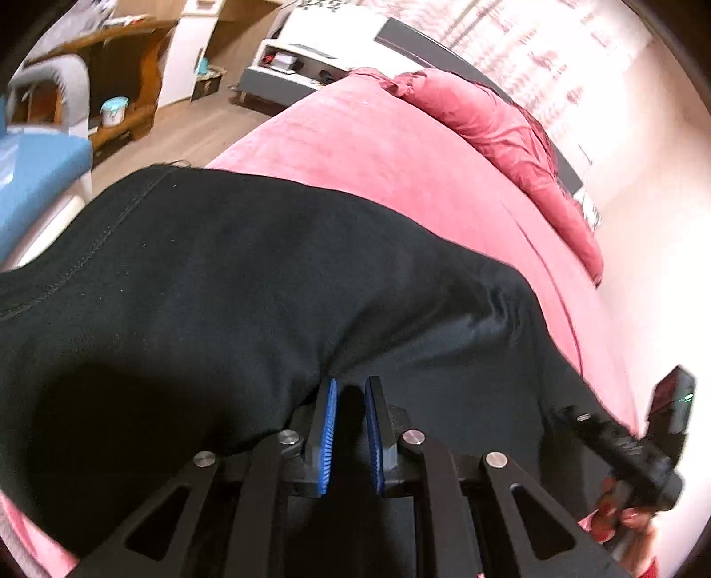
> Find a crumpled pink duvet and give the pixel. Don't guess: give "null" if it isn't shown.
(511, 134)
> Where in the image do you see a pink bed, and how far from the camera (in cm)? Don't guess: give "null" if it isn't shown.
(356, 147), 31.8 cm
